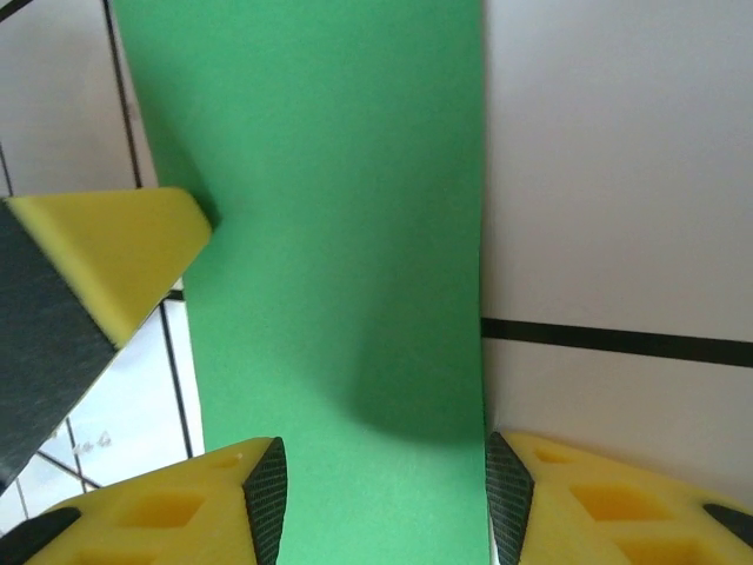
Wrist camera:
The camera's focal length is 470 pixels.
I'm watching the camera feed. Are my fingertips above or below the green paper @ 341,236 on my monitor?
below
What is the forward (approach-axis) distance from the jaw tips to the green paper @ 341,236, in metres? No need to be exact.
0.03
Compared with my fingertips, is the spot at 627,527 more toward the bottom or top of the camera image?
bottom
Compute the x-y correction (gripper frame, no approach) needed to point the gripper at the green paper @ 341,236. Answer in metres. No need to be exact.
left 0.01, up 0.04
